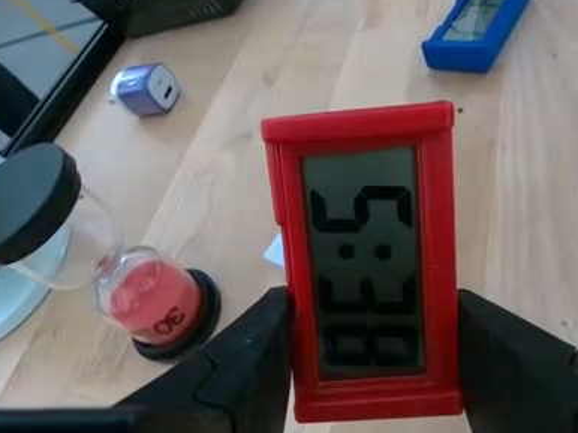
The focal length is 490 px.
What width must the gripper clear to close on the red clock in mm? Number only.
30
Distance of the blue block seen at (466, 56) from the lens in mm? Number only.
238
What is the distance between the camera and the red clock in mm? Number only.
85
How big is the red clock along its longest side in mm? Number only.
58
